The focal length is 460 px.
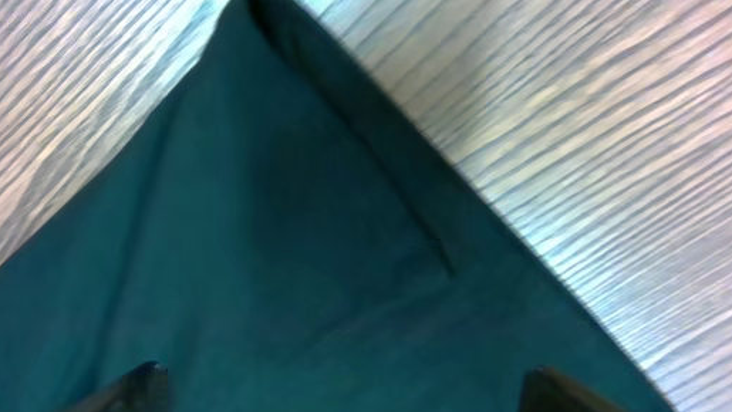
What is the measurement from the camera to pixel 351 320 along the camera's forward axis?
243mm

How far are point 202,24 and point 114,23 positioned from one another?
38 mm

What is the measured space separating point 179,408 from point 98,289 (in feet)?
0.279

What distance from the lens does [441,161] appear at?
218mm

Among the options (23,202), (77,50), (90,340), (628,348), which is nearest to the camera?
(77,50)

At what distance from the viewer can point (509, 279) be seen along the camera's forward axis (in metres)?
0.240

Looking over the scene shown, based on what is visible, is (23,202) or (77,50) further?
(23,202)

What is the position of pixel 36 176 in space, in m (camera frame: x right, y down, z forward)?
(-0.158, -0.014, 0.213)

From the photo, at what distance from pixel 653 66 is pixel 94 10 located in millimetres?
241

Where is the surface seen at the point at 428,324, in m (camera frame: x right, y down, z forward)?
(0.033, 0.064, 0.246)

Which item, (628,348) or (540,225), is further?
(628,348)

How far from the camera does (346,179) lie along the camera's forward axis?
8.55 inches

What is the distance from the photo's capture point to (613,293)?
0.246 metres

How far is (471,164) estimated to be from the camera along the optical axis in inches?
8.63

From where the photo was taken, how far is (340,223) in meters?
0.224

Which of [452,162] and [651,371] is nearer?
[452,162]

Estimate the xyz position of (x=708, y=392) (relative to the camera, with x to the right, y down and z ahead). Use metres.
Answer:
(0.198, 0.109, 0.271)

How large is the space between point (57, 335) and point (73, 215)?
71 mm

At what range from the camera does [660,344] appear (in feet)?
0.845

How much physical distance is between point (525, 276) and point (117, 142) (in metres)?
0.210

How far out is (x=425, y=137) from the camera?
0.702 ft

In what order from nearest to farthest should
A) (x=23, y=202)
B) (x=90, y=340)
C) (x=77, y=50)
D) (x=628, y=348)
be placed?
(x=77, y=50), (x=23, y=202), (x=90, y=340), (x=628, y=348)

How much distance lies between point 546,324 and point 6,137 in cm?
28.5
